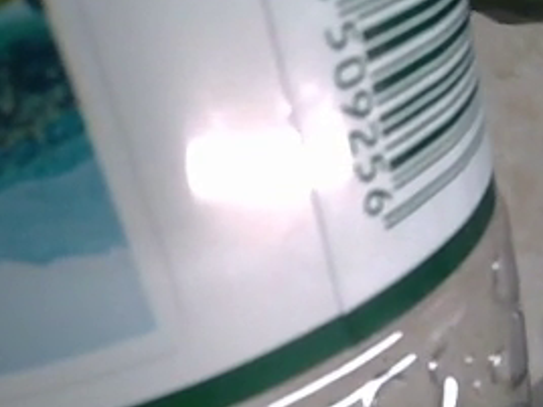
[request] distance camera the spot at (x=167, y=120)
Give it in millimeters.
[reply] The depth is 49 mm.
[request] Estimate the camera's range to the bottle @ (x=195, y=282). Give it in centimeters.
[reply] About 5.2 cm from the camera.
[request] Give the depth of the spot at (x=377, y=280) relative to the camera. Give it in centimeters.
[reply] I'd say 5.8 cm.
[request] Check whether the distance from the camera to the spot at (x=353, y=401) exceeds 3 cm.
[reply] Yes.
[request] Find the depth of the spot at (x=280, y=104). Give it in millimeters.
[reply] Around 52 mm.
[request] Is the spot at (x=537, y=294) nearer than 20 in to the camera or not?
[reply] Yes.
